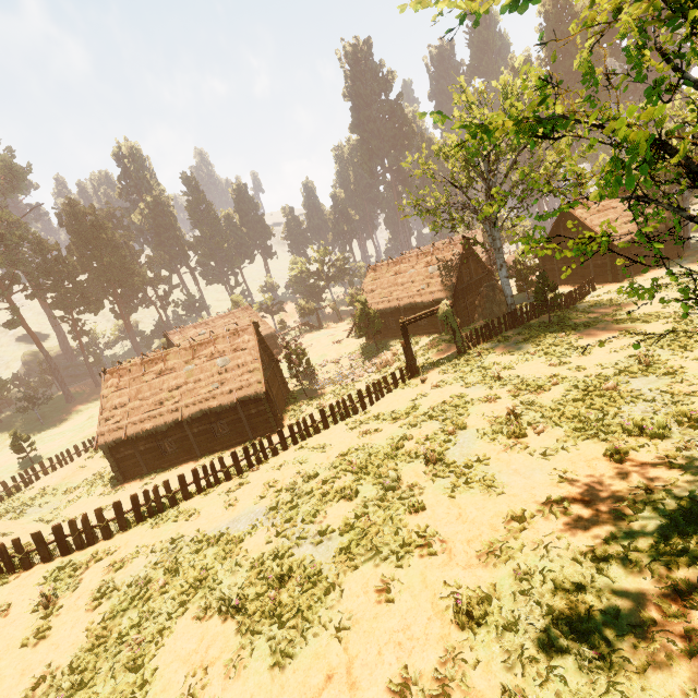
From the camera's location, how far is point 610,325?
67.1ft

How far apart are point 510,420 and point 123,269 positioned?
69106mm

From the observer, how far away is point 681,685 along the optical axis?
15.5 ft

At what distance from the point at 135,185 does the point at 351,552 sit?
93.4m

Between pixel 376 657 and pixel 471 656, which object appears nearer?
pixel 471 656

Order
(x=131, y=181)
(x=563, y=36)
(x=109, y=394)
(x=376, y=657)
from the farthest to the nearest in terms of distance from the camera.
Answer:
(x=131, y=181) > (x=563, y=36) > (x=109, y=394) > (x=376, y=657)

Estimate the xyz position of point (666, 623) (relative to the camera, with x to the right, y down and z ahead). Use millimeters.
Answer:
(4911, 4237, 5391)

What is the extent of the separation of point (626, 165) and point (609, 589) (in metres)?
7.20

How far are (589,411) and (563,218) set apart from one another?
30116 millimetres

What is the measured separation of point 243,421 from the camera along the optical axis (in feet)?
83.4

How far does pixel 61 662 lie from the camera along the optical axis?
30.9 feet

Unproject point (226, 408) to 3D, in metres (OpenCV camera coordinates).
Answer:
(-8.85, 4.29, 25.19)

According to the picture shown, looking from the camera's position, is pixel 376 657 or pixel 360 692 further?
pixel 376 657

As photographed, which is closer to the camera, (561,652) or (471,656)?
(561,652)

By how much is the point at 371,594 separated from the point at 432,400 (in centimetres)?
1041

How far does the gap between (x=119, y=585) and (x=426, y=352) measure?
21142 millimetres

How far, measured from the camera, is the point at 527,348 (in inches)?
800

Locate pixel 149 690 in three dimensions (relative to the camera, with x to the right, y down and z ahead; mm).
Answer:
(-4638, 7968, 8133)

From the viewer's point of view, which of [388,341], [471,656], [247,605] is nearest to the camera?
[471,656]

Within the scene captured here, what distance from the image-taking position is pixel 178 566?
11648 millimetres

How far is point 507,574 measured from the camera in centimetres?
734

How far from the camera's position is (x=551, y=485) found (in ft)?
30.2

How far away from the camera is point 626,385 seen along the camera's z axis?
13.0 meters
